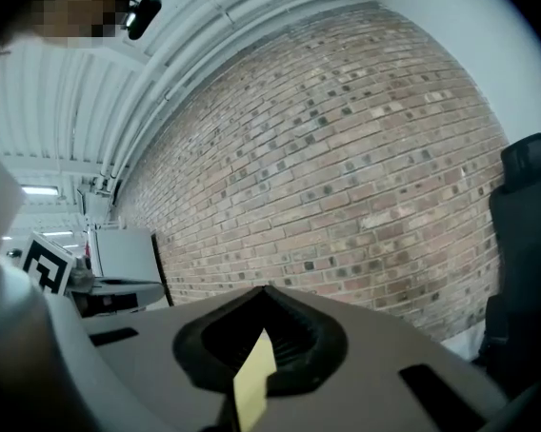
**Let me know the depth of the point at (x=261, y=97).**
679 millimeters.

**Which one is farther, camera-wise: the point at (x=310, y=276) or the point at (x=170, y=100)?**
The point at (x=170, y=100).

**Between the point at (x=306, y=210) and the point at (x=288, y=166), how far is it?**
221 millimeters.

